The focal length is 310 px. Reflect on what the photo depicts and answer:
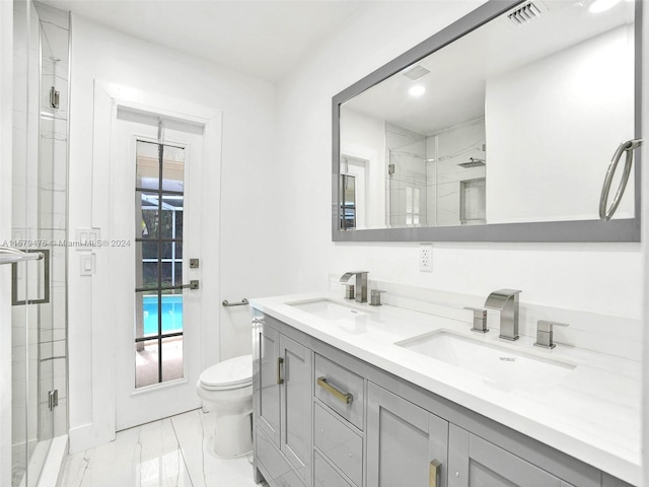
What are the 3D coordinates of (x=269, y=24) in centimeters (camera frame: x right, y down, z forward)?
(-34, -136, 193)

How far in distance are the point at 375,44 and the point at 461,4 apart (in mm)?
517

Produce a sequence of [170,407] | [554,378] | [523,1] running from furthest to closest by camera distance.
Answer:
[170,407] → [523,1] → [554,378]

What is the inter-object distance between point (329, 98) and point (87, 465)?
258 cm

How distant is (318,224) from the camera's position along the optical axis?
2121mm

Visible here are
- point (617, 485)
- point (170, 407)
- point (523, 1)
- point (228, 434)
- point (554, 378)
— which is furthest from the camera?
point (170, 407)

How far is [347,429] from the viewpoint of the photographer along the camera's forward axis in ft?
3.23

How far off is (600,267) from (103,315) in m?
2.45

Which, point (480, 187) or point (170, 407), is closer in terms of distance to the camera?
point (480, 187)

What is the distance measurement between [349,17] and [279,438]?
2.30 meters

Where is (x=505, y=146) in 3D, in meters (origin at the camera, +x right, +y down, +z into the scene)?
(0.67, -0.36, 1.15)

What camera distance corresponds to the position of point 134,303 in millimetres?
2105

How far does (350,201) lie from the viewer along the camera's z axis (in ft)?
6.07

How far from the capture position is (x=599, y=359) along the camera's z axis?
33.3 inches

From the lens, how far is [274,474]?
144cm

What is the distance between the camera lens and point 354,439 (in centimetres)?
96

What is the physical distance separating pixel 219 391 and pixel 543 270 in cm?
166

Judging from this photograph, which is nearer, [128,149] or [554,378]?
[554,378]

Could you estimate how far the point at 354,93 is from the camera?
180 cm

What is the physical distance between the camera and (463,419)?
0.66 metres

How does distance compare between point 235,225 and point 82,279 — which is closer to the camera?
point 82,279

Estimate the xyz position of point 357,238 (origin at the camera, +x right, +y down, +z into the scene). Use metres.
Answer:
(0.19, -0.03, 1.79)

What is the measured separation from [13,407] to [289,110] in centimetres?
227
